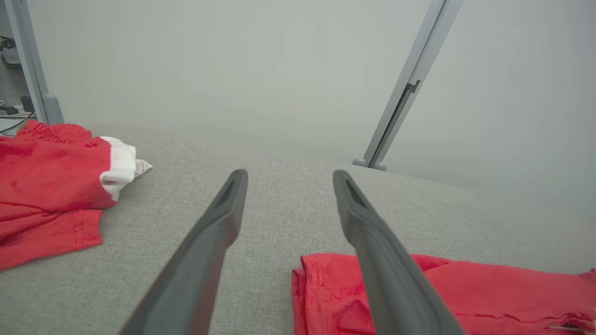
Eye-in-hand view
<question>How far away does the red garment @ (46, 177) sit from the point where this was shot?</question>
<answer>Roughly 19.3 cm</answer>
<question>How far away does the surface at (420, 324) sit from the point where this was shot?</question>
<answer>Roughly 5.0 cm</answer>
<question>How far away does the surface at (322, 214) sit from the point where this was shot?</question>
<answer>Roughly 27.1 cm</answer>
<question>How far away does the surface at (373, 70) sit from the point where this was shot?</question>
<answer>Roughly 58.9 cm</answer>
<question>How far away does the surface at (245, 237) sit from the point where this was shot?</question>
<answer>Roughly 22.0 cm</answer>
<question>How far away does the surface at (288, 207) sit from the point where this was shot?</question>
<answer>Roughly 26.9 cm</answer>
